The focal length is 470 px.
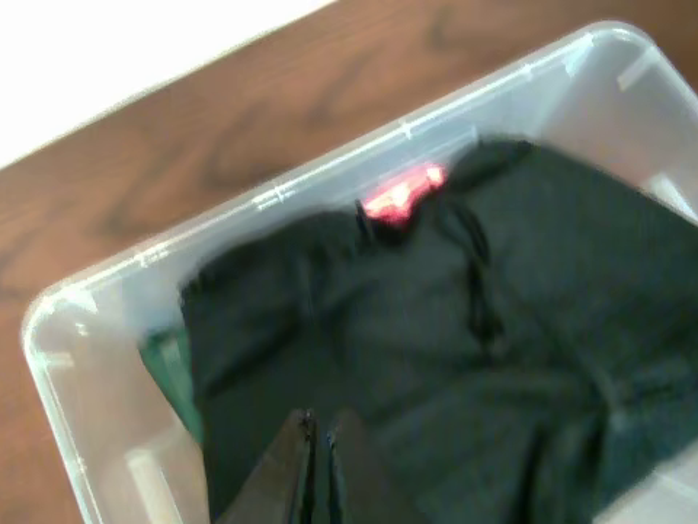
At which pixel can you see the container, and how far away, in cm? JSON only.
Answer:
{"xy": [61, 363], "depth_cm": 23.9}

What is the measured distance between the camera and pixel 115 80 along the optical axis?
390mm

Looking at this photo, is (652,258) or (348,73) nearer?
(652,258)

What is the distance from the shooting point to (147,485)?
0.260 m

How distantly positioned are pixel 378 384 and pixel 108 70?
0.332 m

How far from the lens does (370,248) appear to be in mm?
291

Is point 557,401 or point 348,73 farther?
point 348,73

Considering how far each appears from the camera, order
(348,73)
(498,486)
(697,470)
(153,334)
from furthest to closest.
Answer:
(348,73) → (697,470) → (153,334) → (498,486)

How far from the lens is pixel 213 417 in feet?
0.873

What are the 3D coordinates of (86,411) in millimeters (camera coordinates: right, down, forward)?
(-140, 79, 239)

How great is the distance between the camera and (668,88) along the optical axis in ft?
0.905

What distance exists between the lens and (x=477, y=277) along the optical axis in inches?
11.21

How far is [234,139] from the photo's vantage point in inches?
16.15

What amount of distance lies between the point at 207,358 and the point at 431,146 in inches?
7.32

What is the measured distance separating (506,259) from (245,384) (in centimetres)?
16.9

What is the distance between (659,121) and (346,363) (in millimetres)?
227

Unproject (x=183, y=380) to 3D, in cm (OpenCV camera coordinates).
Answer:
(-11.3, 8.1, 31.2)

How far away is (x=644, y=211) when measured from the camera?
11.61 inches
